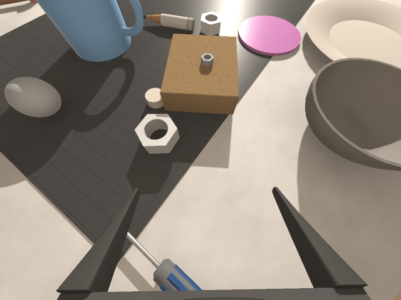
Robot self-check: advance 2 in in gripper direction; still short of the box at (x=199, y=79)?
1) No
2) Yes
2
Lateral shift needed to align the end effector with the cap at (x=154, y=98)?
1) right: 2.3 in
2) left: 2.3 in
2
Which way is the bowl at (x=357, y=111) from the gripper, left or right?
1) right
2) left
1
How far do the arm's fingertips sit from the nut at (x=153, y=125)?
1) 3.9 in
2) 2.0 in
1
Which one are the fingertips closer to: the ball or the mug?
1) the mug
2) the ball
2
